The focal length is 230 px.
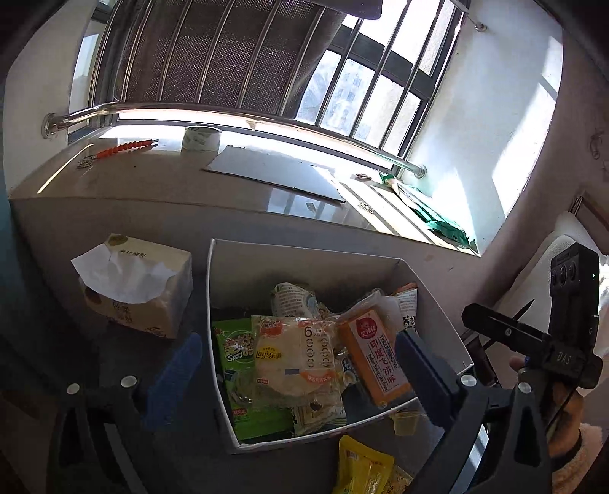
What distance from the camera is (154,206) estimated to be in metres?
0.270

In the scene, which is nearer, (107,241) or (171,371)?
(171,371)

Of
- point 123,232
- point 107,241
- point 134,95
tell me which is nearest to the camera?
point 107,241

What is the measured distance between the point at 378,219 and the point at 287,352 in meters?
0.345

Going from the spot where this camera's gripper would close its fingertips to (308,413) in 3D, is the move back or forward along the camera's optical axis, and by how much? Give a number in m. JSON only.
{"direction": "forward", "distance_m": 0.060}

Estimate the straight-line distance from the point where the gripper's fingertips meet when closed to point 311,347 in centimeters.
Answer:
9.2

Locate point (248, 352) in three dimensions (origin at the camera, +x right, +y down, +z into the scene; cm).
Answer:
(-5.9, 10.2, 25.1)

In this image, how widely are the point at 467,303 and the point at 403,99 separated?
83.3 centimetres

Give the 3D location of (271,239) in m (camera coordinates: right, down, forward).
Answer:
(-0.043, -0.036, 0.353)

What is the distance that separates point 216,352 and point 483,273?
0.866m

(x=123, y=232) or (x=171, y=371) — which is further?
(x=123, y=232)

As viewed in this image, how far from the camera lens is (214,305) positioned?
30.0 centimetres

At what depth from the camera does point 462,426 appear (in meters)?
0.042

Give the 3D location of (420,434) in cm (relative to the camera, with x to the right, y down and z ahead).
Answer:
(17.6, 25.0, 24.0)

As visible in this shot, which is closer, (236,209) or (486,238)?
(236,209)

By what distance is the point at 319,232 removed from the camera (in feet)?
1.213

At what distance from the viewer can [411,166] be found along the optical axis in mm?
802

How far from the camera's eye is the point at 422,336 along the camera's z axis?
0.982ft

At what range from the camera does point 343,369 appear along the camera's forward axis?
10.17 inches

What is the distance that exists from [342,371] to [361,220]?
0.888 ft

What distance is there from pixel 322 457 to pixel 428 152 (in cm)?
103.5

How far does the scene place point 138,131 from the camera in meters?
0.504

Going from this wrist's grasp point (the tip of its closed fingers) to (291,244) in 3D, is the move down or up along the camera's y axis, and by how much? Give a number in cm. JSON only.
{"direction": "up", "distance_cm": 6.4}

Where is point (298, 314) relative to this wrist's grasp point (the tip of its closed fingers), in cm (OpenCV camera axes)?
(-0.1, 2.0, 11.9)

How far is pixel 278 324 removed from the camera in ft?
0.725

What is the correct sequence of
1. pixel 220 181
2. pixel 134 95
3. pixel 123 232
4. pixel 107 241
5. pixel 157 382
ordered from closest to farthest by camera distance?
pixel 157 382 → pixel 107 241 → pixel 123 232 → pixel 220 181 → pixel 134 95

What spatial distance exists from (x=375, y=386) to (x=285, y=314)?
0.473 ft
